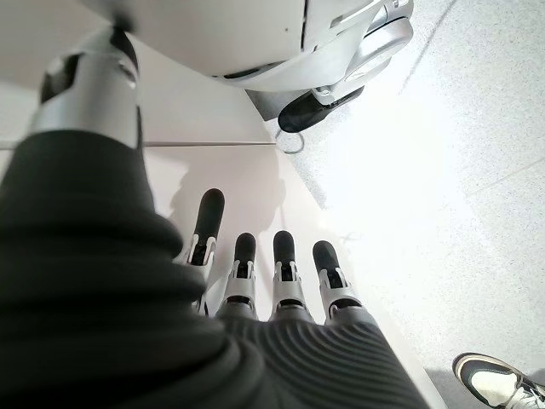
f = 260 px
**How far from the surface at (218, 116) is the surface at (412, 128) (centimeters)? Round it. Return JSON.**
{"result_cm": 41}

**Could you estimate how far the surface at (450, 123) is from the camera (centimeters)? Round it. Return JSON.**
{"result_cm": 51}

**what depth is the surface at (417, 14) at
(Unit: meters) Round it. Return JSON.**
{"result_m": 0.49}

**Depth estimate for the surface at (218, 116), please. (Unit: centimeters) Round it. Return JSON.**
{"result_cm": 30}

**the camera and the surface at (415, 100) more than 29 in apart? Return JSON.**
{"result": false}

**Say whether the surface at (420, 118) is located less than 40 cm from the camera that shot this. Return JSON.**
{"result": false}

